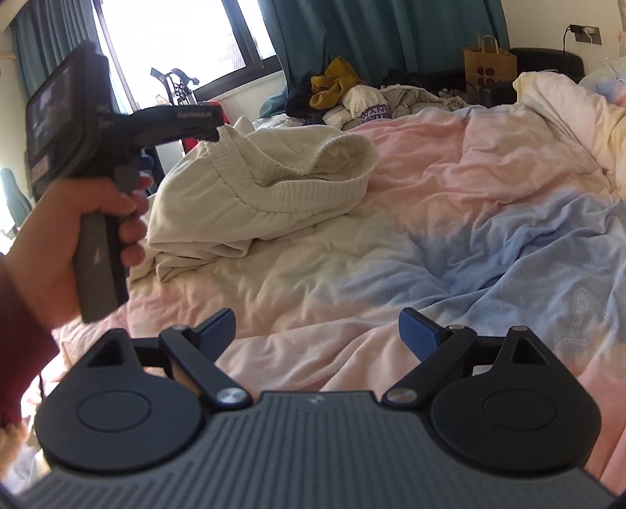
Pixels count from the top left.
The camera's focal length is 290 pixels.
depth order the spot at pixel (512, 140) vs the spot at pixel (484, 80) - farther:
spot at pixel (484, 80)
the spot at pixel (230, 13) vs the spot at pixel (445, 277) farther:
spot at pixel (230, 13)
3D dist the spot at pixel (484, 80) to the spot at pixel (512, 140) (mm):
1140
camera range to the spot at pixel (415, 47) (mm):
1256
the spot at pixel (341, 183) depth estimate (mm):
363
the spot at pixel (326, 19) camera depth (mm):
1142
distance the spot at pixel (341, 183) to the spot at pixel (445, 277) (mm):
175
